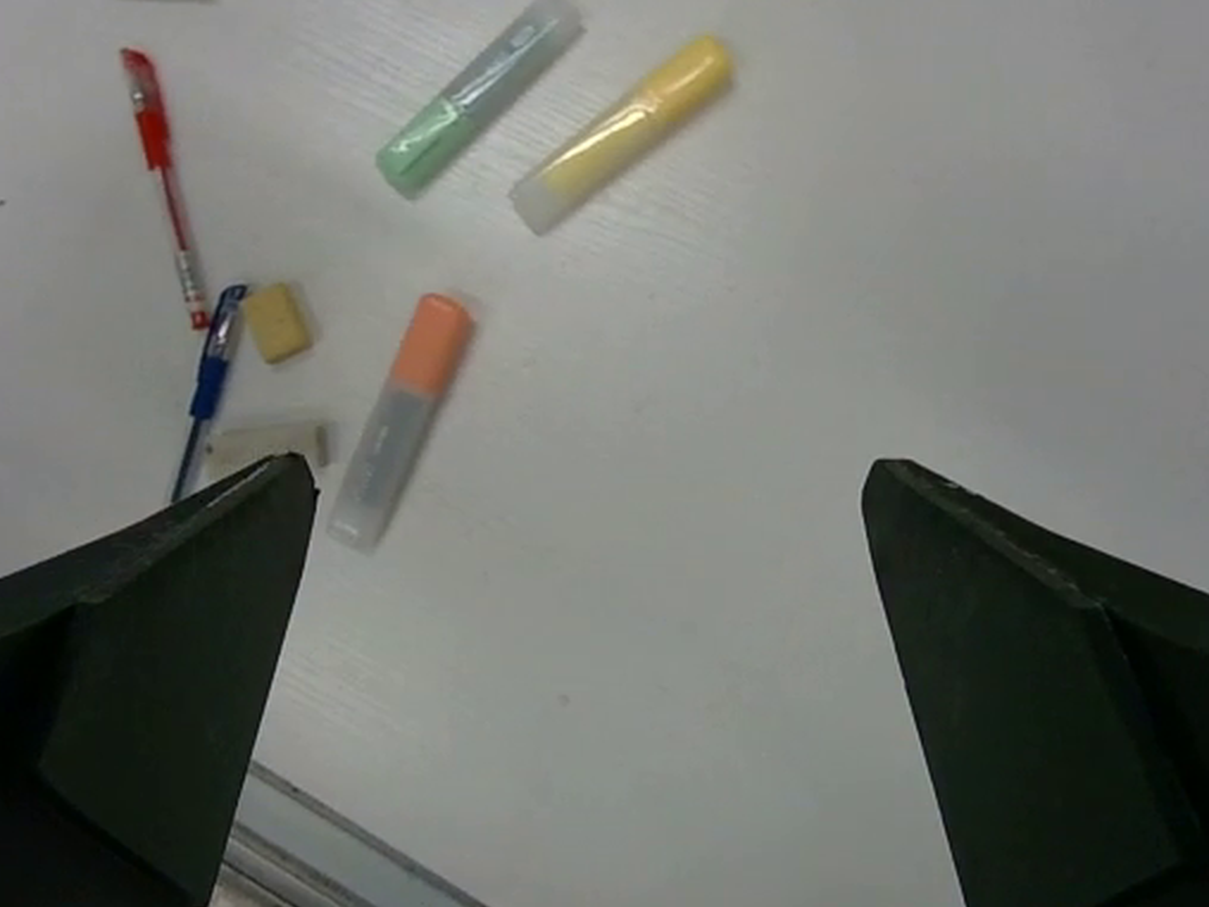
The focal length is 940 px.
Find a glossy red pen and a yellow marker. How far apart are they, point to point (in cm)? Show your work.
Glossy red pen: at (139, 65), depth ≈ 46.1 cm
Yellow marker: at (667, 98), depth ≈ 42.0 cm
Gap across the image ≈ 25.9 cm
Depth gap = 46.1 − 42.0 = 4.1 cm
Straight-line distance = √(gap across the image² + depth gap²) = √(25.9² + 4.1²) = 26.2 cm
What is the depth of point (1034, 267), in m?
0.409
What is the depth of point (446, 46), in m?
0.451
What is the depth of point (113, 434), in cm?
44.4
